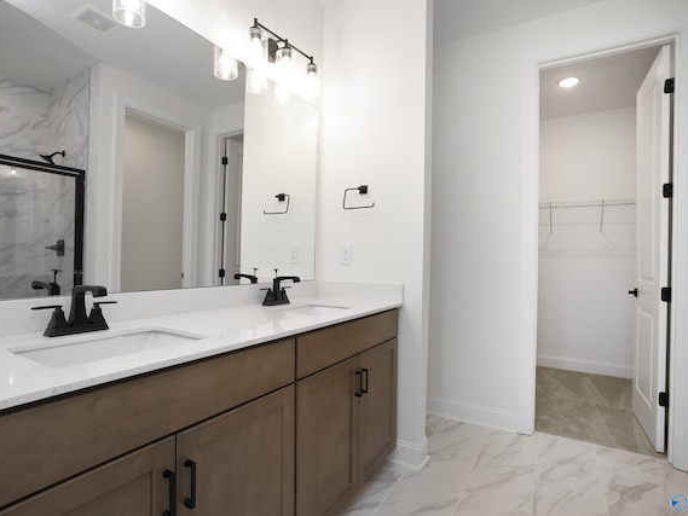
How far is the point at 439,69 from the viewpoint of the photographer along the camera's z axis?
2.73m

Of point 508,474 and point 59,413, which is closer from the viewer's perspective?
point 59,413

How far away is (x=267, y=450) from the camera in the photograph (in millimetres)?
1128

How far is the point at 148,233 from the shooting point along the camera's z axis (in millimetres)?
1476

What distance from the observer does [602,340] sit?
3.60m

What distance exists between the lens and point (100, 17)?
130 centimetres

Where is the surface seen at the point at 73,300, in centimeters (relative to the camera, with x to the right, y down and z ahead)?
(-80, 12, 112)

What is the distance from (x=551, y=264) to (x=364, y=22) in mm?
2954

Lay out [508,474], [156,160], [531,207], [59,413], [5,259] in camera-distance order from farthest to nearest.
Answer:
[531,207] → [508,474] → [156,160] → [5,259] → [59,413]

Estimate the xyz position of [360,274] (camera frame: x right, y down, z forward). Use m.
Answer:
(0.10, 0.10, 2.16)

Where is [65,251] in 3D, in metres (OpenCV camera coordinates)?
(-0.89, -0.02, 1.22)

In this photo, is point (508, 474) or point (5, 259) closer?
point (5, 259)

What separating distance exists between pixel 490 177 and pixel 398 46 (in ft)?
3.37

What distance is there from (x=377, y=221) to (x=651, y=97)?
73.7 inches

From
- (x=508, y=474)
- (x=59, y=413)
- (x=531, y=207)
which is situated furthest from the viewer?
(x=531, y=207)

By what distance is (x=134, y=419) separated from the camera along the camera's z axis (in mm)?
791

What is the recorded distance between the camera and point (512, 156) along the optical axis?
96.3 inches

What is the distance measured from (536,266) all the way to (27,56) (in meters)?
2.59

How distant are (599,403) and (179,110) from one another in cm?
338

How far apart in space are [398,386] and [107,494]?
4.90 ft

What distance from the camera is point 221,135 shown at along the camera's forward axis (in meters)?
1.75

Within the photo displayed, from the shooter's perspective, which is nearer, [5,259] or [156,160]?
[5,259]

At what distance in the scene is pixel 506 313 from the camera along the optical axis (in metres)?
2.46
